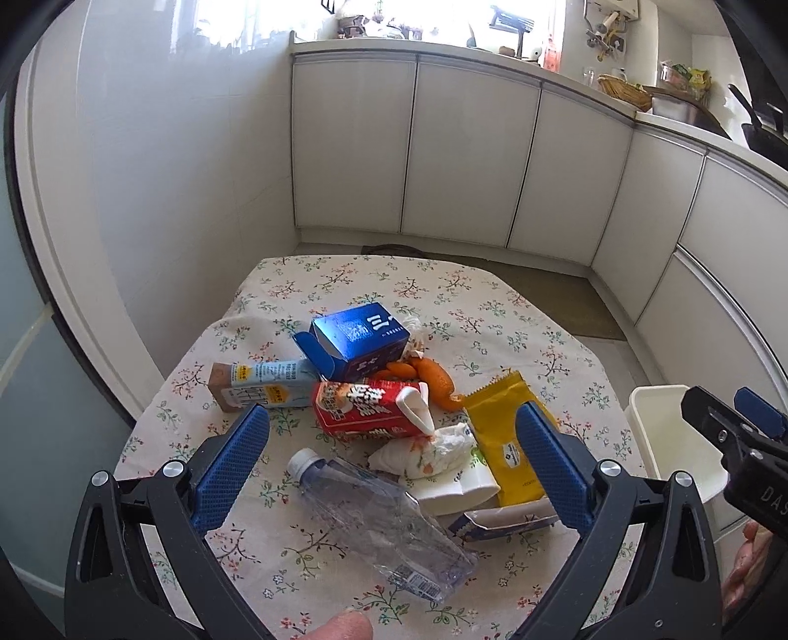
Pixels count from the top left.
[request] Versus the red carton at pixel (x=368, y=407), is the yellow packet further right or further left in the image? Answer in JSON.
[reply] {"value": "right"}
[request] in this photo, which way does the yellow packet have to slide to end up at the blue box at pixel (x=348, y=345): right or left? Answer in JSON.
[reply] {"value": "left"}
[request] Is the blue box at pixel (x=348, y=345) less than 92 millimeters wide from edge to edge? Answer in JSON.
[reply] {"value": true}
